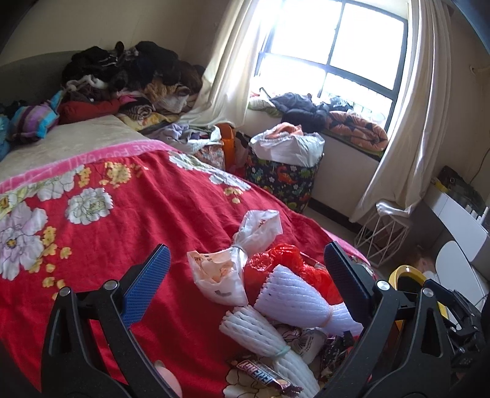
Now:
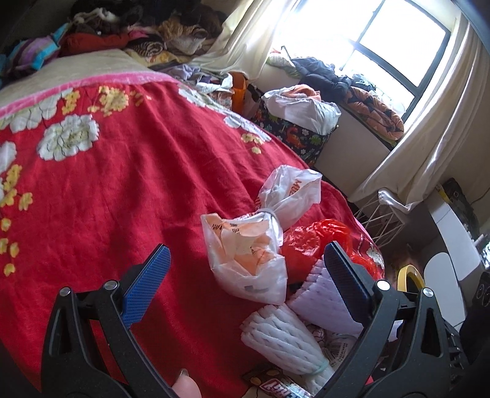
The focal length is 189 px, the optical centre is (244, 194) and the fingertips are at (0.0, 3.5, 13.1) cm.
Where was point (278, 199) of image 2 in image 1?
[244, 237]
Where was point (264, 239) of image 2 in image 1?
[229, 263]
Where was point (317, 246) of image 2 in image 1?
[270, 264]
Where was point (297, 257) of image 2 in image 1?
[255, 273]
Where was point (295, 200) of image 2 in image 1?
[257, 235]
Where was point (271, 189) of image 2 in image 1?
[239, 230]
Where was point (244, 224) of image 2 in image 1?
[214, 255]
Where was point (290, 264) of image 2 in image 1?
[250, 278]
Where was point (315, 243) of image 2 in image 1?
[268, 262]
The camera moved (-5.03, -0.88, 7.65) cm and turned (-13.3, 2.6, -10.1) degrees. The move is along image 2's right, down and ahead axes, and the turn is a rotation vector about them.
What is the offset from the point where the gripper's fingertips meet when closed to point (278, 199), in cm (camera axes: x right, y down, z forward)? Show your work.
Match in image 1: (244, 237)
Lens distortion: small
Without the rotation = (244, 237) rotated by (13.3, -2.6, 10.1) degrees = (232, 191)
Shift in x = 232 - 278 = -46 px
Pixels from centre = 232 - 244 = -12 px
Depth = (focal length * move right - pixels from centre * move ahead) / shift = (189 * (-5.03) - (-12) * 7.65) / (-46) = (-950.67 - (-91.8)) / (-46) = -858.87 / (-46) = 18.7 cm
Right of the camera = (x - centre x) * depth / focal length = (278 - 244) * 18.7 / 189 = 3.4 cm
Down from the camera = (y - centre y) * depth / focal length = (199 - 194) * 18.7 / 189 = 0.5 cm
Offset = (right, down, depth) - fingertips = (3.4, 0.5, 18.7) - (0.0, 3.5, 13.1) = (3.4, -3.0, 5.6) cm
If I closed now, would that point be between the fingertips? no
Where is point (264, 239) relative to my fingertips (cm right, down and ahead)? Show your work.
Match in image 1: (229, 263)
Lens distortion: small
Without the rotation = (229, 263) rotated by (13.3, -2.6, 10.1) degrees = (214, 213)
Shift in x = 214 - 264 = -50 px
Pixels from centre = 214 - 244 = -30 px
Depth = (focal length * move right - pixels from centre * move ahead) / shift = (189 * (-5.03) - (-30) * 7.65) / (-50) = (-950.67 - (-229.5)) / (-50) = -721.17 / (-50) = 14.4 cm
Right of the camera = (x - centre x) * depth / focal length = (264 - 244) * 14.4 / 189 = 1.5 cm
Down from the camera = (y - centre y) * depth / focal length = (239 - 194) * 14.4 / 189 = 3.4 cm
Offset = (right, down, depth) - fingertips = (1.5, 3.4, 14.4) - (0.0, 3.5, 13.1) = (1.5, -0.1, 1.3) cm
If I closed now, would that point be between the fingertips? maybe
